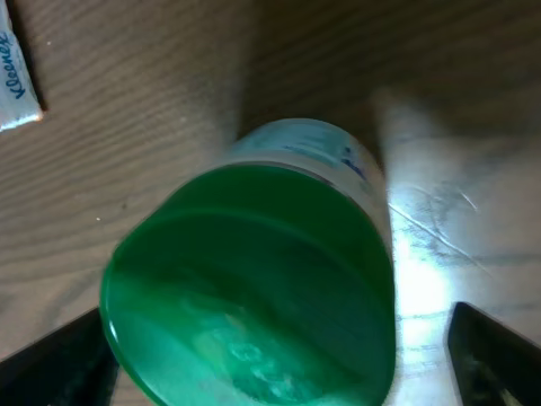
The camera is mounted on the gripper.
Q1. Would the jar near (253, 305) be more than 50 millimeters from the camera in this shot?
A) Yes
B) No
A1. A) Yes

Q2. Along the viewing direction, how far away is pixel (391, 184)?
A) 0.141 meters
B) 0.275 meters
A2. A) 0.141 meters

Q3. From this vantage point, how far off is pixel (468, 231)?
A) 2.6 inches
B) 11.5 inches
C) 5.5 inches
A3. C) 5.5 inches

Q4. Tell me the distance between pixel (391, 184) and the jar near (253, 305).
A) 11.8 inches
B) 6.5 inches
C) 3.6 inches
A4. C) 3.6 inches

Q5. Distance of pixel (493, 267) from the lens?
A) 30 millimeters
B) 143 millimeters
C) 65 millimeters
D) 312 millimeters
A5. B) 143 millimeters

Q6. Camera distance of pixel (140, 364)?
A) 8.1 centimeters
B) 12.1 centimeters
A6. A) 8.1 centimeters

